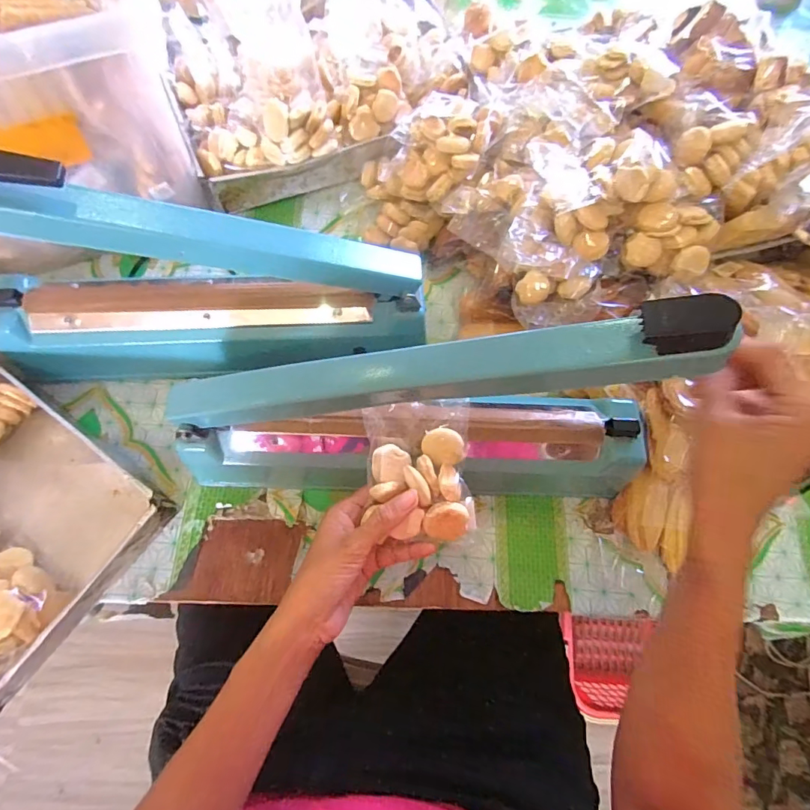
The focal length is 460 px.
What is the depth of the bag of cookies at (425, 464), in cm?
36.6
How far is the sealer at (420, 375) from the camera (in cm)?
33.8
